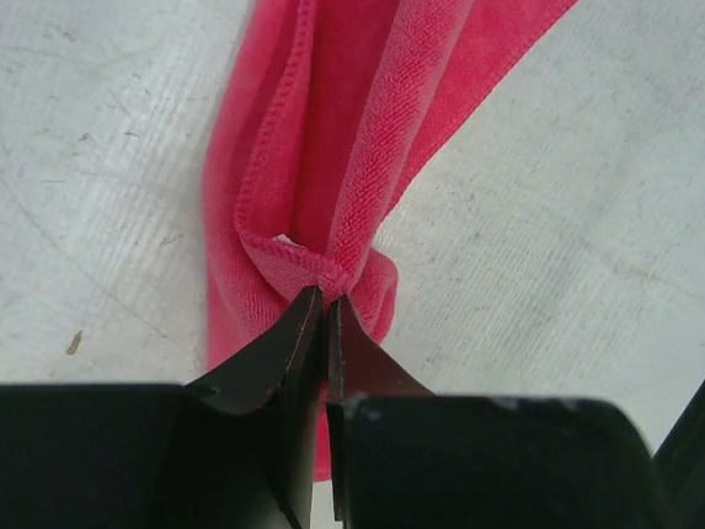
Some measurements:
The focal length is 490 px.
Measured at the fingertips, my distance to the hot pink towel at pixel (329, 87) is 0.096 m.
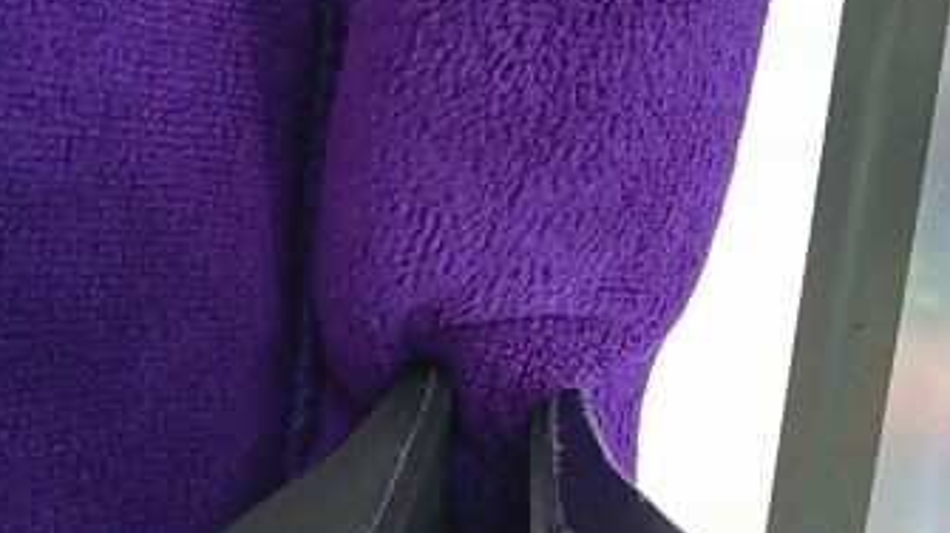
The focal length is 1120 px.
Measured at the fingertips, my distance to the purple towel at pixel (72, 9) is 0.069 m.
